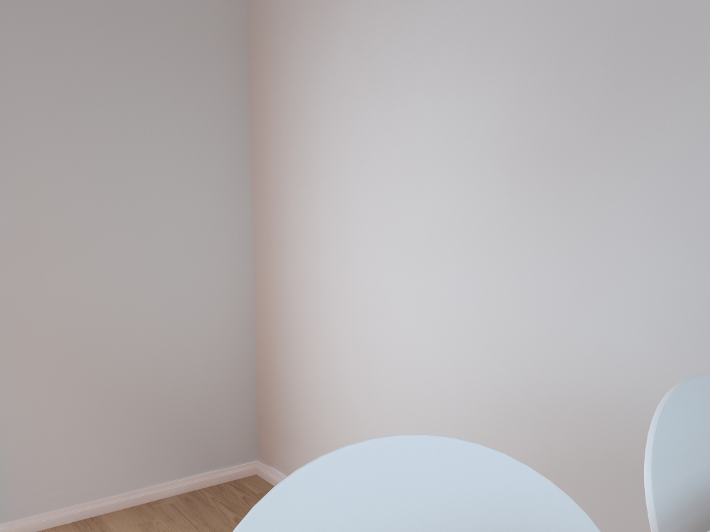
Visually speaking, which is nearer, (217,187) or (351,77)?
(351,77)

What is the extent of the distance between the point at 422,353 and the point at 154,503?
1.39m

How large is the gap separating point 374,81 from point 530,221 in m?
0.79

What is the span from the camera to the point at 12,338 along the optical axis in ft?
7.41

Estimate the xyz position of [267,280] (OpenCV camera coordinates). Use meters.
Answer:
(-0.30, 0.09, 2.70)

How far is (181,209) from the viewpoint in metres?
2.61

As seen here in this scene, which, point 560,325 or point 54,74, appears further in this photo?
point 54,74

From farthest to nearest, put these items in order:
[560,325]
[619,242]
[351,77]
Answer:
[351,77] → [560,325] → [619,242]

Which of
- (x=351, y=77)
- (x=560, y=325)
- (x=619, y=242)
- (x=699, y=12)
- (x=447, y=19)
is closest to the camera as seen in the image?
(x=699, y=12)

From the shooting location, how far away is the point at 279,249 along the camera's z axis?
2613 mm

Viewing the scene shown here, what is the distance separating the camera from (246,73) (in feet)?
9.11

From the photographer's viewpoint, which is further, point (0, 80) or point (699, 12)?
point (0, 80)

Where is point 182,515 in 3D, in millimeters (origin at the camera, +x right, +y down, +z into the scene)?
(-605, 1006, 2407)

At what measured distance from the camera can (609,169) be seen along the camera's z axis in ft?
4.49

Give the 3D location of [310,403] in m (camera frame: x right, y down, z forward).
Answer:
(-0.10, 0.58, 2.45)

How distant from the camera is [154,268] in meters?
2.55

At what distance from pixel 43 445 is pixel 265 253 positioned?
1.15m

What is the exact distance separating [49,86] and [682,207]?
84.6 inches

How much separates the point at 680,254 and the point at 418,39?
100cm

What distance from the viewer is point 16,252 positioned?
2262 mm

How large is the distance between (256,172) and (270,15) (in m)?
0.67

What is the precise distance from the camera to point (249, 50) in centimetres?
277

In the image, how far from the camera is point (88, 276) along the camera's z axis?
7.89 ft
